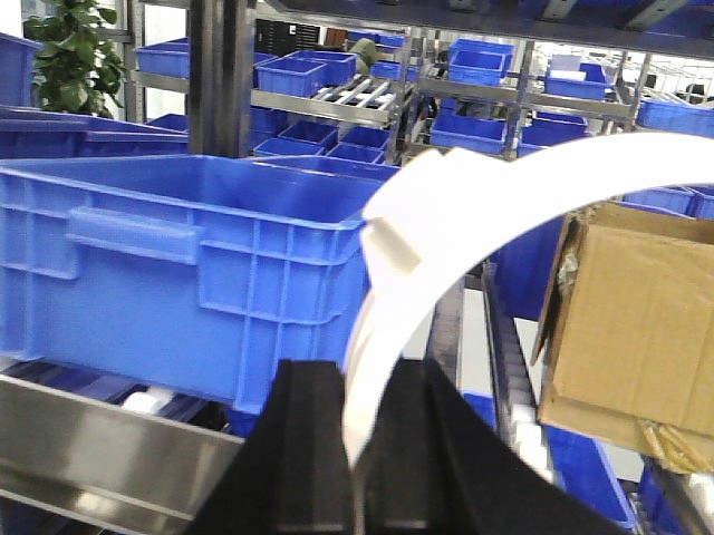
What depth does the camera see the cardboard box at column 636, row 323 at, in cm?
44
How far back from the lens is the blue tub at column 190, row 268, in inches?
17
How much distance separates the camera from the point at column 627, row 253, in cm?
43
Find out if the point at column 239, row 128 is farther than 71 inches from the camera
No.
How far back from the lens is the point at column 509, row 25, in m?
0.93
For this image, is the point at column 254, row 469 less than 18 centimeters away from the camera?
Yes.
